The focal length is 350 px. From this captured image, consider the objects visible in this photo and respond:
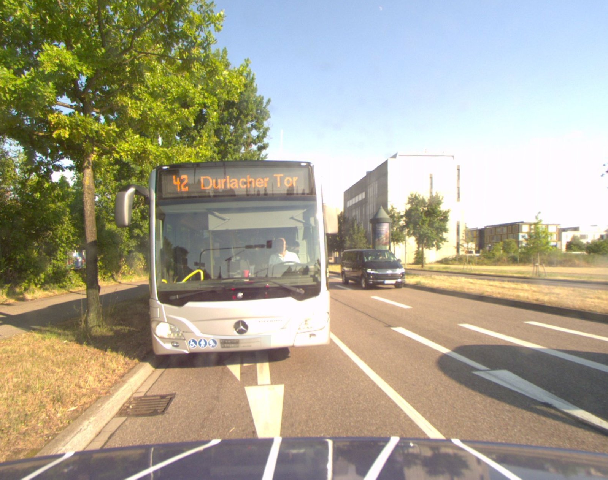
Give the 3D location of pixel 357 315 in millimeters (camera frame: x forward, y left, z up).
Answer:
(9670, -1460, -2126)

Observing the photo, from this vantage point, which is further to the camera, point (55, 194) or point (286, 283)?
point (55, 194)

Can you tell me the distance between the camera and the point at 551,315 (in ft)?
30.1

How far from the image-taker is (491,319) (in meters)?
9.04

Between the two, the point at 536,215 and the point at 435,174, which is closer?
the point at 536,215

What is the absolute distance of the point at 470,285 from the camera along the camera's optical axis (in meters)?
16.4

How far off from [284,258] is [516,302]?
8.40m

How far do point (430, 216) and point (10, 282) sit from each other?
155 feet

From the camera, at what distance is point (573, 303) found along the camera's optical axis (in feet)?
34.5

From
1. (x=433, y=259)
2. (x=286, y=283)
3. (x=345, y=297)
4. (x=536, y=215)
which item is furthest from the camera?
(x=433, y=259)

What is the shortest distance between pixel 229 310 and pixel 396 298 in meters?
10.3

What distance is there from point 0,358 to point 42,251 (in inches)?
321

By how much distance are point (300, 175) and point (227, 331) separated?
233 cm

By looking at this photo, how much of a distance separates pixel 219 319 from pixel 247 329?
0.39m

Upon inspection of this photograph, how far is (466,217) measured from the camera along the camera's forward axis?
8174cm

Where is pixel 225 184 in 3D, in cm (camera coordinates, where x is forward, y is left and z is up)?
(471, 110, 75)

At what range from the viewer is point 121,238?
3.95 metres

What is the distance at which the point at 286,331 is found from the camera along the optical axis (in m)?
4.49

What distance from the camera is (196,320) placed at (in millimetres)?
4327

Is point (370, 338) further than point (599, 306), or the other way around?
point (599, 306)

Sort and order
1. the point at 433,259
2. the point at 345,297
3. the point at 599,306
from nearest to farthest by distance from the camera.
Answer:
the point at 599,306 → the point at 345,297 → the point at 433,259

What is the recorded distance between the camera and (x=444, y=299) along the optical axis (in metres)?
13.1

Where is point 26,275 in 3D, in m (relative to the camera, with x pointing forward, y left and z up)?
(11.23, 9.65, -1.21)
